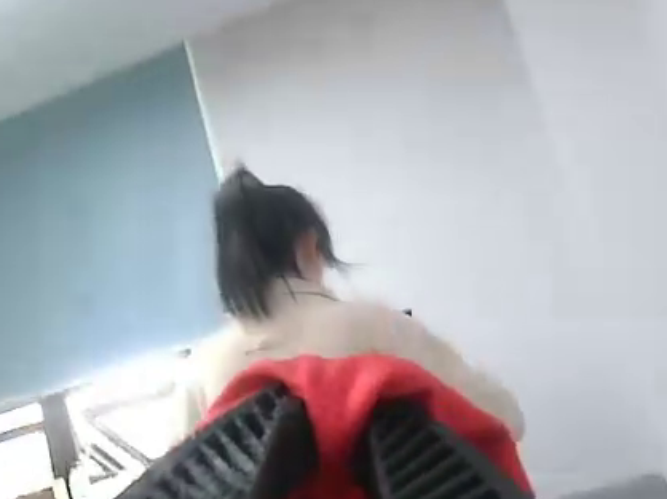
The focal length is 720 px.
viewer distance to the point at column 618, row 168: 1.4m
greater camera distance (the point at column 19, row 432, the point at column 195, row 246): the point at column 19, row 432
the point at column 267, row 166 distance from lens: 1.8m
